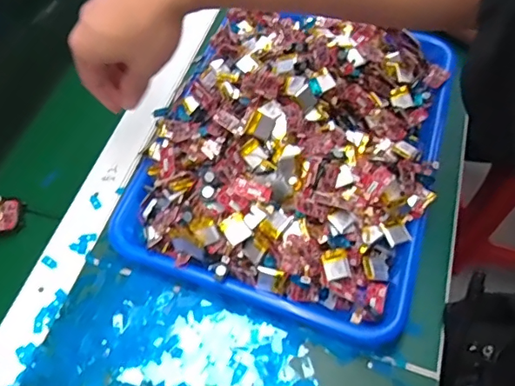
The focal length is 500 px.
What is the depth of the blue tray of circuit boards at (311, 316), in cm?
45.0
